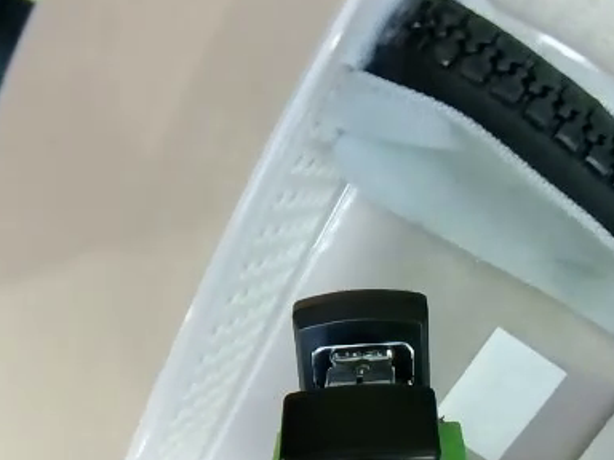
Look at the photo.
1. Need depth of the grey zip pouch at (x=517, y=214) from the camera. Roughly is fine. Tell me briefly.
15cm, roughly.
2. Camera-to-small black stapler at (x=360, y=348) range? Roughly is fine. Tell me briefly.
13cm from the camera.
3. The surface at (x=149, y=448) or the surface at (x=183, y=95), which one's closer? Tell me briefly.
I'd say the surface at (x=149, y=448).
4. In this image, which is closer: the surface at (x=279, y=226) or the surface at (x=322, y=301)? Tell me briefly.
Pretty sure it's the surface at (x=322, y=301).
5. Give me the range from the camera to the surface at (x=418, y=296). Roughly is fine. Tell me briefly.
Somewhere near 14cm.
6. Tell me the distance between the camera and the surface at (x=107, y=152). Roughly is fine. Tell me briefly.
Roughly 27cm.
